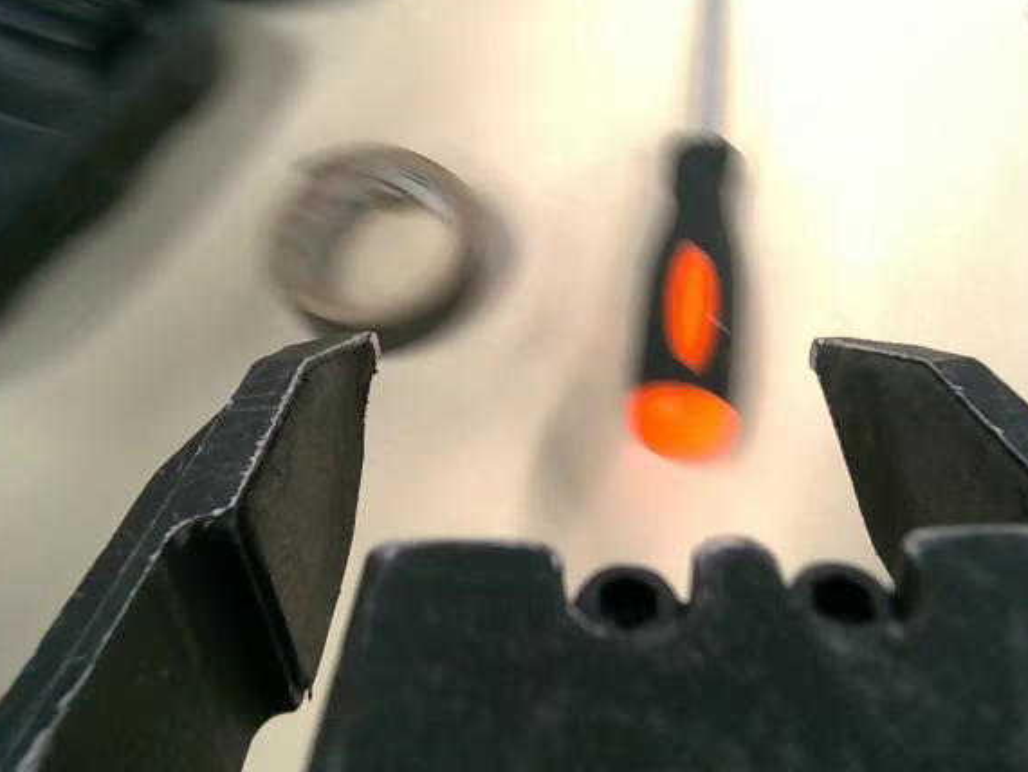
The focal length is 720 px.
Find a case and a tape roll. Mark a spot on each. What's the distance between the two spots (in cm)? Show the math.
Case: at (98, 36), depth ≈ 20.3 cm
Tape roll: at (359, 181), depth ≈ 18.4 cm
Offset in the image plane ≈ 9.2 cm
Depth offset = 20.3 - 18.4 = 1.9 cm
Total distance = √(offset in the image plane² + depth offset²) = √(9.2² + 1.9²) = 9.4 cm
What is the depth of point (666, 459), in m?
0.159
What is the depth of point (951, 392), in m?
0.073
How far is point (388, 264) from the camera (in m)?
0.180
